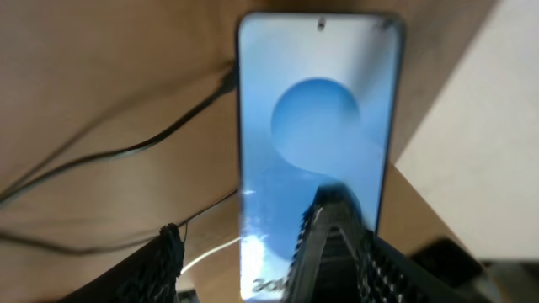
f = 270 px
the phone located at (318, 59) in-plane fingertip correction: right by 2.1 centimeters, up by 5.6 centimeters
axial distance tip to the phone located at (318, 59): 5.3 centimeters
